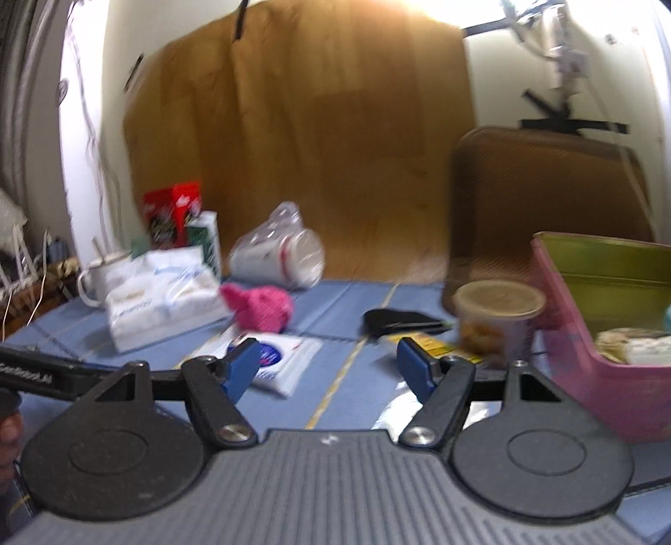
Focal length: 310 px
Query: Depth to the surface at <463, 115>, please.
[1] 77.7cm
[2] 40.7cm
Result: 2
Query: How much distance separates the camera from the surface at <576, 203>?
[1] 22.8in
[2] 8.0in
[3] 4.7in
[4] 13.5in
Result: 4
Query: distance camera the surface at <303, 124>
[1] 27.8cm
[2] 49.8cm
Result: 2
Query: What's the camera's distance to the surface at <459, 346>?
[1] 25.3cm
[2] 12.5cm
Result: 1
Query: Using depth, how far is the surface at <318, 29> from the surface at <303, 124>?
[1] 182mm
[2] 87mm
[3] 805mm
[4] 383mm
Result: 1
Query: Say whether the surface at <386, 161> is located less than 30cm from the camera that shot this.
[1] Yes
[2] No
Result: 2
